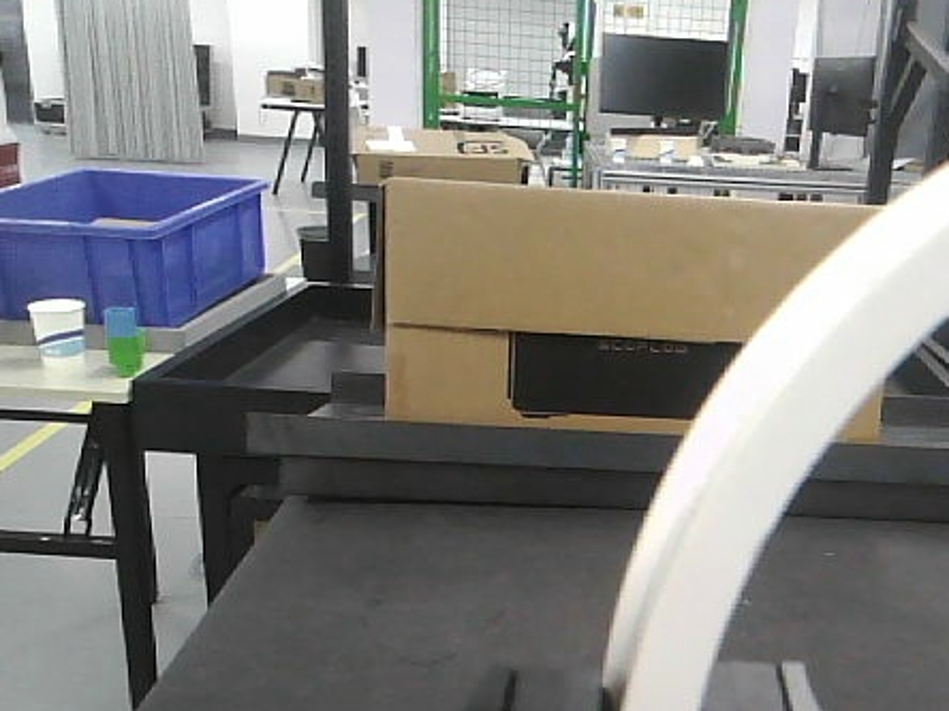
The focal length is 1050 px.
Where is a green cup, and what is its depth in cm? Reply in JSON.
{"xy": [122, 344], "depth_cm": 135.9}
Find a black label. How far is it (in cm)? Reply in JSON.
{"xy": [650, 372], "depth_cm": 98.3}
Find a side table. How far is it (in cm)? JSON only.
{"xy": [52, 368], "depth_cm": 138.8}
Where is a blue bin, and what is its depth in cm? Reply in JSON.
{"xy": [114, 233], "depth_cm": 143.1}
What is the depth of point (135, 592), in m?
1.503
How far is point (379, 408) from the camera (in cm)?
115.9
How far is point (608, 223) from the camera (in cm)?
94.2
